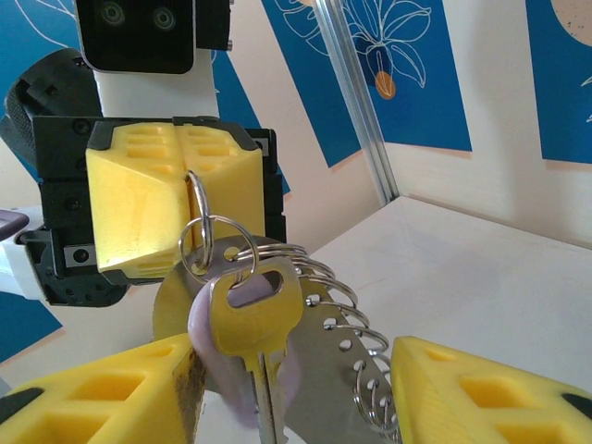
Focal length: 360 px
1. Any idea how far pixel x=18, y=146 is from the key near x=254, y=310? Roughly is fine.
9 in
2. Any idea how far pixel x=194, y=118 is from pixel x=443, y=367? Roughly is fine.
5 in
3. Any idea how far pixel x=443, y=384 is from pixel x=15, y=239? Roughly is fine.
11 in
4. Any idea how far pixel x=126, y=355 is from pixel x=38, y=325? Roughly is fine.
30 in
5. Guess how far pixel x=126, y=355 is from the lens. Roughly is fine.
3 in
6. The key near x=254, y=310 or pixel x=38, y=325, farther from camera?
pixel x=38, y=325
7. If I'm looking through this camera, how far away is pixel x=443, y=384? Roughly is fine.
3 in
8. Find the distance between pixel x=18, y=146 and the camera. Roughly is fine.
9 in
